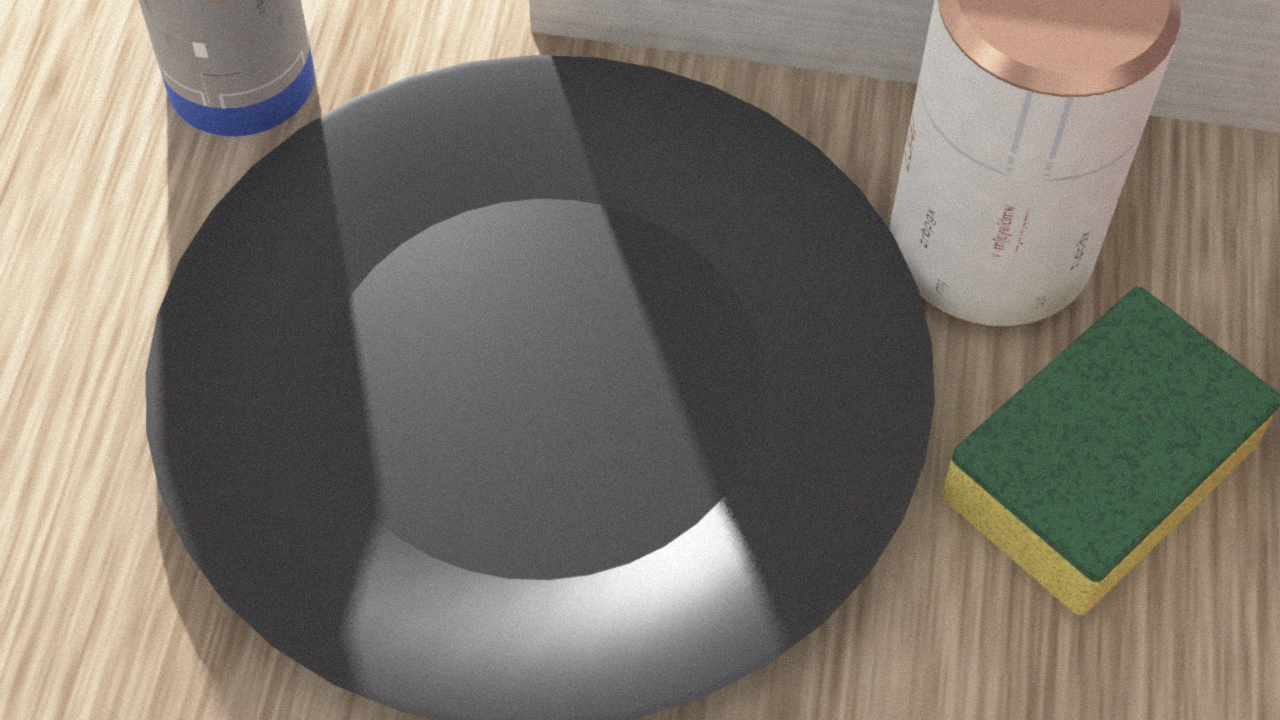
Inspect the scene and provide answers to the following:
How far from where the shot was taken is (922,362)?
0.599 metres

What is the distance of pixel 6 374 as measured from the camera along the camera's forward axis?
61.2 cm

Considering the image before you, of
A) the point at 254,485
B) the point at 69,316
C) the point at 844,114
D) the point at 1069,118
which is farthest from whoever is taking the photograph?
the point at 844,114

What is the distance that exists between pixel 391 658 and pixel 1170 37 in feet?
0.890

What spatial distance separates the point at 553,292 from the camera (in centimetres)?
62.5

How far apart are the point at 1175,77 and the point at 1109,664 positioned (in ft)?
0.670

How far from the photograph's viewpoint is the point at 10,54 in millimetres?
679

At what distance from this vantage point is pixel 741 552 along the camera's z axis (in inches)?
22.50

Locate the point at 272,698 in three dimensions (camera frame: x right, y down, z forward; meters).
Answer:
(-0.103, 0.095, 0.557)

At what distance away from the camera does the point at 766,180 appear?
2.093ft

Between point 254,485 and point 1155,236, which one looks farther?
point 1155,236

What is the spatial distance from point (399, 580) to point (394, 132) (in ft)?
0.521

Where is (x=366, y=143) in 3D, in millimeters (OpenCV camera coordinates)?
(-89, -70, 644)

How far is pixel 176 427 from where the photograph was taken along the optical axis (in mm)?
586

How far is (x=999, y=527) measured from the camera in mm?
574

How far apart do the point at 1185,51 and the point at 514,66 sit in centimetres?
21.9

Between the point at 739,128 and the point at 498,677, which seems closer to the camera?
the point at 498,677
